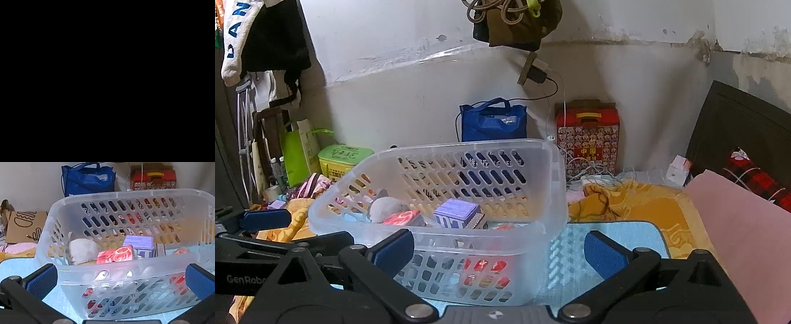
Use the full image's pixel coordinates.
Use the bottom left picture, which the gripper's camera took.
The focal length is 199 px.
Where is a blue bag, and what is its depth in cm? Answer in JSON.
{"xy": [89, 178], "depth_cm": 92.3}
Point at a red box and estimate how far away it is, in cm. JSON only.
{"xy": [153, 178], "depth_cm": 109.9}
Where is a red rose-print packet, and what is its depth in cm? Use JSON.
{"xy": [116, 254], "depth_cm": 28.1}
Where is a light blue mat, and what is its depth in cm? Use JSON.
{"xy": [15, 266], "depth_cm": 36.5}
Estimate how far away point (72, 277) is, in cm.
18.9
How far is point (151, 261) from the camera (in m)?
0.196
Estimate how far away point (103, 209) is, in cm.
36.0
